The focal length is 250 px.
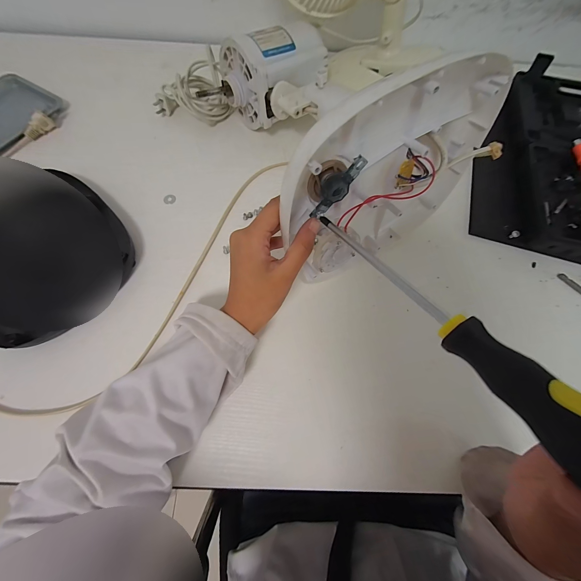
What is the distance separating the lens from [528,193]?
0.339 metres

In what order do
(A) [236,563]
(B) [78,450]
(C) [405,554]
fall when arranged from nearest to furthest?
(B) [78,450] → (C) [405,554] → (A) [236,563]

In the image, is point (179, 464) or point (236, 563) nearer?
point (179, 464)

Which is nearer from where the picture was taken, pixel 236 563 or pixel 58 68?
pixel 236 563

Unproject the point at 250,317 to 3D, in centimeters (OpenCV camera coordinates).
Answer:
(-3.4, 2.4, 21.7)

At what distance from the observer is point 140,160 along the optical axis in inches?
14.44

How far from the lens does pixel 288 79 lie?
33.7 centimetres

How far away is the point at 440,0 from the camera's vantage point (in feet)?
1.361

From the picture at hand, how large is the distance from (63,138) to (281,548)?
0.654 meters

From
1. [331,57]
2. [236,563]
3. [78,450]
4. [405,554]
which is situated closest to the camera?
[78,450]

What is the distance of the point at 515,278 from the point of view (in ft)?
1.069

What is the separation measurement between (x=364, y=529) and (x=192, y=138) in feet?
1.951

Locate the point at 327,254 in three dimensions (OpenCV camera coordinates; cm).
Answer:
(3.6, -3.5, 24.7)

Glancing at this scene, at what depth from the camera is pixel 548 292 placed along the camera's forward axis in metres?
0.316

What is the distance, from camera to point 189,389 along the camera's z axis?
0.207 metres

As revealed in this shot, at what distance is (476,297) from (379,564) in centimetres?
33.5

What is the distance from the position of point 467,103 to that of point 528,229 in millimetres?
191

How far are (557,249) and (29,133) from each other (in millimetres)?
728

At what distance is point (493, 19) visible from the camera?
1.441ft

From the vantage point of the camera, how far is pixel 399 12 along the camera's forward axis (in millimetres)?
338

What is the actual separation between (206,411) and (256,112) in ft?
1.273

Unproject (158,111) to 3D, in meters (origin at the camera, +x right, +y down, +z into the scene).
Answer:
(-0.208, -0.282, 0.397)
